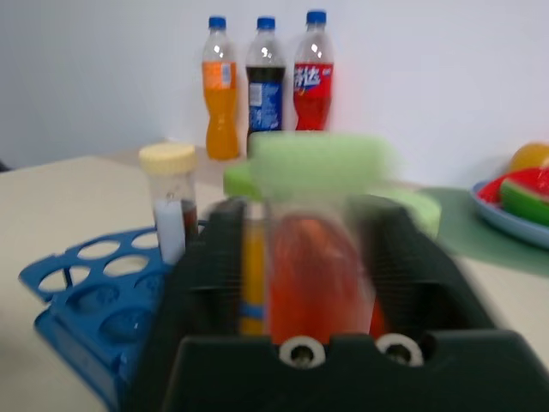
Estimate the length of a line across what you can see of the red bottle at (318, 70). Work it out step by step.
Actual size: about 6.0 cm
Edges: (294, 69), (333, 71)
Apparent size = sqrt((333 - 294)^2 + (71 - 69)^2) = 39 px
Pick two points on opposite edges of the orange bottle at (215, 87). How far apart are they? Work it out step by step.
Actual size: about 5.8 cm
Edges: (204, 88), (236, 87)
Apparent size = sqrt((236 - 204)^2 + (88 - 87)^2) = 32 px
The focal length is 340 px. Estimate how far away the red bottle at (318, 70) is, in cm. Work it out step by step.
Depth = focal length * actual size / apparent size = 340 * 6.0 / 39 = 52.3 cm
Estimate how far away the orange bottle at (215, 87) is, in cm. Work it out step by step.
Depth = focal length * actual size / apparent size = 340 * 5.8 / 32 = 61.6 cm
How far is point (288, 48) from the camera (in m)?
0.564
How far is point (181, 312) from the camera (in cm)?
7.5
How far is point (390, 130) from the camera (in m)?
0.523
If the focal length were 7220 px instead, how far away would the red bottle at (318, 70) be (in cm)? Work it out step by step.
Depth = focal length * actual size / apparent size = 7220 * 6.0 / 39 = 1110.8 cm
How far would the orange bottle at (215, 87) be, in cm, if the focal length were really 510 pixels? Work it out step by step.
Depth = focal length * actual size / apparent size = 510 * 5.8 / 32 = 92.4 cm
